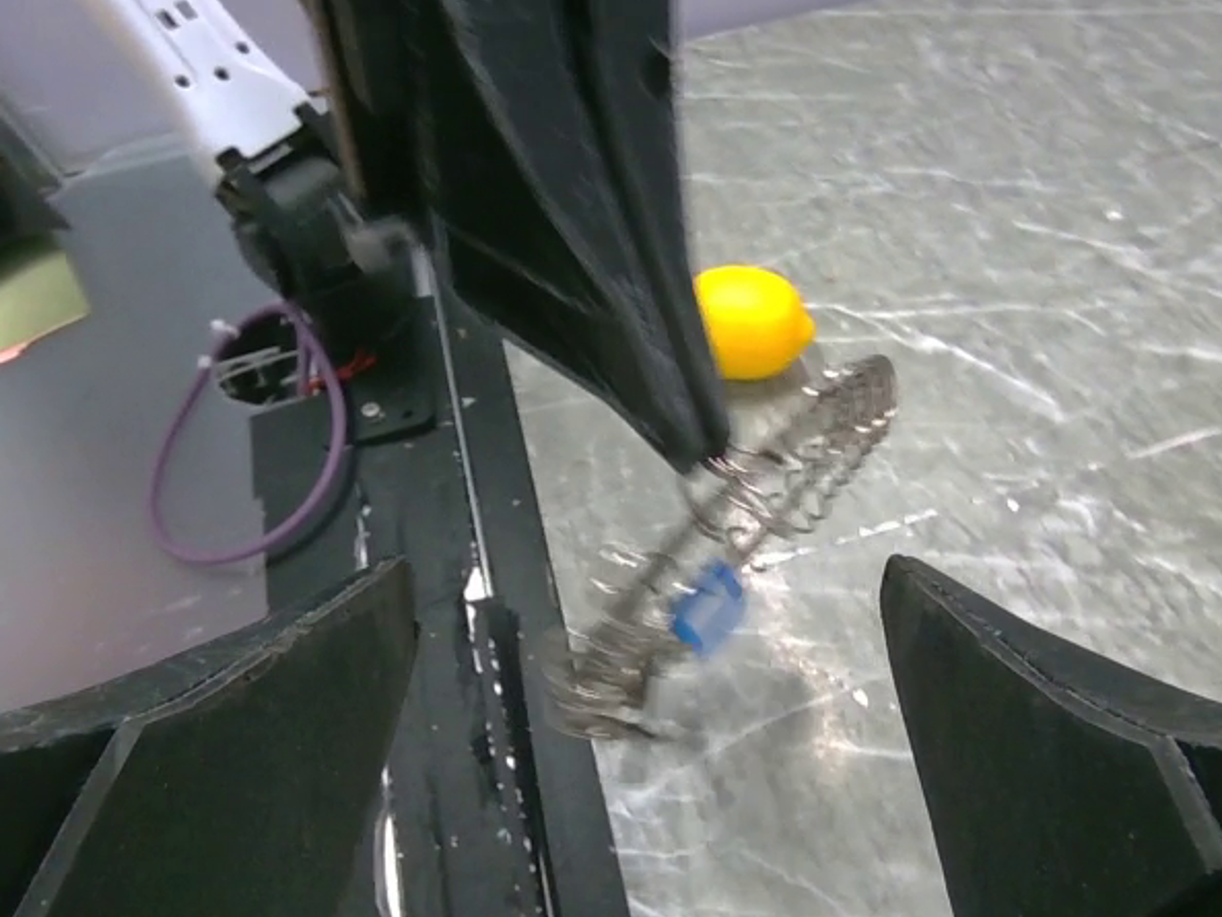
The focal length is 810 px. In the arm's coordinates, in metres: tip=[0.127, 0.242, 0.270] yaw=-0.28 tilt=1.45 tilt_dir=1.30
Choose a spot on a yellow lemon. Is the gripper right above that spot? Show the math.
Yellow lemon: pixel (757, 322)
Where the gripper would land: (717, 825)
Error right in the picture ~ 0.032 m
Error up in the picture ~ 0.259 m
Picture right, in the arm's axes = (cos(yaw), sin(yaw)) = (cos(-0.28), sin(-0.28)) = (0.961, -0.276)
Picture up, in the arm's axes = (-sin(yaw), cos(yaw)) = (0.276, 0.961)
Move = error right * picture right + error up * picture up = 0.032 * (0.961, -0.276) + 0.259 * (0.276, 0.961) = (0.102, 0.240) m
Goal = tip + move = (0.127, 0.242) + (0.102, 0.240) = (0.229, 0.482) m
Distance to move = sqrt(0.102**2 + 0.240**2) = 0.261 m
Lined up (within 0.02 m)? 0.261 >= 0.02, so no
